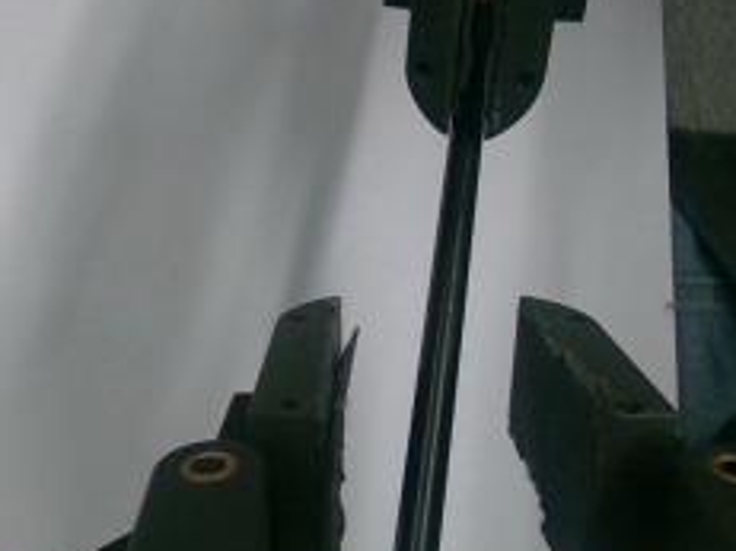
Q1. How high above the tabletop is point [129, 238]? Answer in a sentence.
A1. Its height is 0.0 cm.

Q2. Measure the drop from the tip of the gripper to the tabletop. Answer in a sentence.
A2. The tips are 8.4 cm up.

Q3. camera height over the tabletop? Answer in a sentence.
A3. It's 19.3 cm up.

